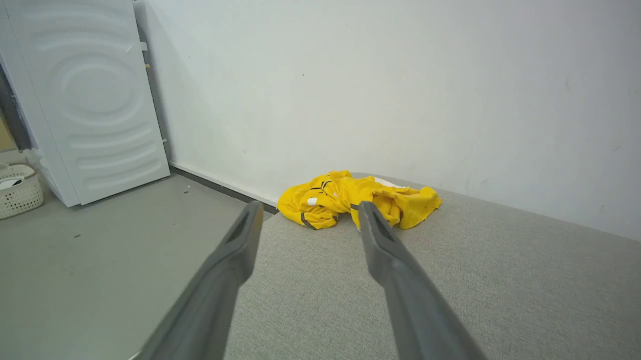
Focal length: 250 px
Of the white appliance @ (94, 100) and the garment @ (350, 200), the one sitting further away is the white appliance.
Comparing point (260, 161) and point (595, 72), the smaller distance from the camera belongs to point (595, 72).
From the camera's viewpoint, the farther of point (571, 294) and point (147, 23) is point (147, 23).
